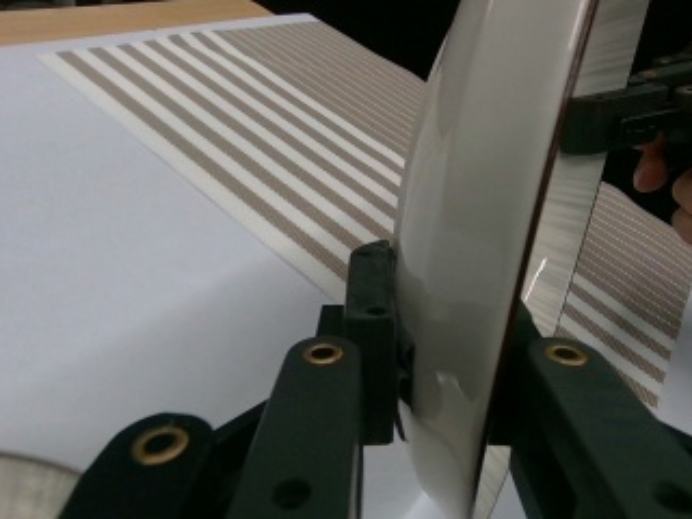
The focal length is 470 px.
> Tell me the distance from the viewpoint to the surface at x=602, y=107.
Roughly 17.8 centimeters from the viewpoint.
> Find the distance between the surface at x=375, y=143 and the camera.
I'd say 36.4 centimeters.
> the surface at x=167, y=230 vs the surface at x=331, y=366, which is further away
The more distant is the surface at x=167, y=230.
> What's the distance from my viewpoint to the surface at x=219, y=472?
About 6.1 centimeters.
> camera to the surface at x=485, y=206 distance pls
I'd say 6.5 centimeters.
> Need depth of the surface at x=530, y=87 from the camera.
Roughly 6.1 centimeters from the viewpoint.
> Using depth, how far is the surface at x=219, y=472 from the surface at x=331, y=366?
Around 2.0 centimeters, point to point.
> The surface at x=602, y=107 is how far from the surface at x=530, y=87?
14.4 centimeters
